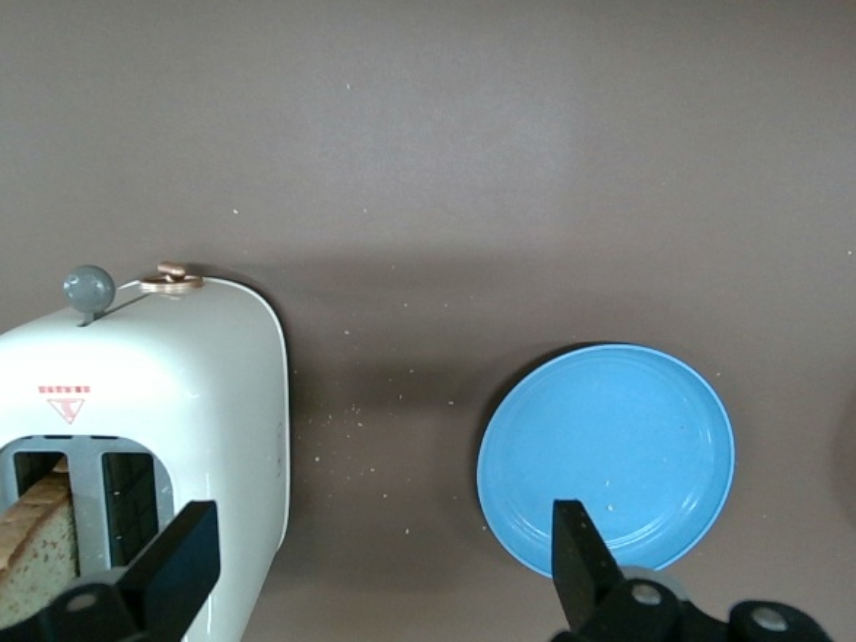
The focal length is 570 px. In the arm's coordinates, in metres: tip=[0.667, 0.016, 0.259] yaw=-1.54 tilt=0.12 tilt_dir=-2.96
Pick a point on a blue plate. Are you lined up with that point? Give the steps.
Blue plate: at (614, 426)
Going straight down, the gripper lands at: (402, 308)
Offset right in the image ~ 0.164 m
Offset up in the image ~ -0.097 m
Image right, in the arm's axes = (cos(yaw), sin(yaw)) = (cos(-1.54), sin(-1.54)) = (0.031, -1.000)
Image up, in the arm's axes = (-sin(yaw), cos(yaw)) = (1.000, 0.031)
Move = offset right * image right + offset up * image up = 0.164 * (0.031, -1.000) + (-0.097) * (1.000, 0.031) = (-0.092, -0.167) m
New position = tip + move = (0.667, 0.016) + (-0.092, -0.167) = (0.575, -0.151) m
Distance to move = sqrt((-0.092)**2 + (-0.167)**2) = 0.191 m
Lined up (within 0.02 m)? 0.191 >= 0.02, so no
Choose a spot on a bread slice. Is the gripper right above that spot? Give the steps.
Bread slice: at (21, 562)
Going straight down, the gripper lands at: (402, 308)
Offset right in the image ~ -0.163 m
Offset up in the image ~ -0.064 m
Image right, in the arm's axes = (cos(yaw), sin(yaw)) = (cos(-1.54), sin(-1.54)) = (0.031, -1.000)
Image up, in the arm's axes = (-sin(yaw), cos(yaw)) = (1.000, 0.031)
Move = offset right * image right + offset up * image up = -0.163 * (0.031, -1.000) + (-0.064) * (1.000, 0.031) = (-0.069, 0.161) m
New position = tip + move = (0.667, 0.016) + (-0.069, 0.161) = (0.598, 0.177) m
Distance to move = sqrt((-0.069)**2 + 0.161**2) = 0.175 m
Lined up (within 0.02 m)? 0.175 >= 0.02, so no
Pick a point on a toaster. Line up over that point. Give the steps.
Toaster: at (158, 390)
Going straight down, the gripper lands at: (402, 308)
Offset right in the image ~ -0.113 m
Offset up in the image ~ -0.001 m
Image right, in the arm's axes = (cos(yaw), sin(yaw)) = (cos(-1.54), sin(-1.54)) = (0.031, -1.000)
Image up, in the arm's axes = (-sin(yaw), cos(yaw)) = (1.000, 0.031)
Move = offset right * image right + offset up * image up = -0.113 * (0.031, -1.000) + (-0.001) * (1.000, 0.031) = (-0.005, 0.113) m
New position = tip + move = (0.667, 0.016) + (-0.005, 0.113) = (0.662, 0.129) m
Distance to move = sqrt((-0.005)**2 + 0.113**2) = 0.113 m
Lined up already (within 0.02 m)? 0.113 >= 0.02, so no
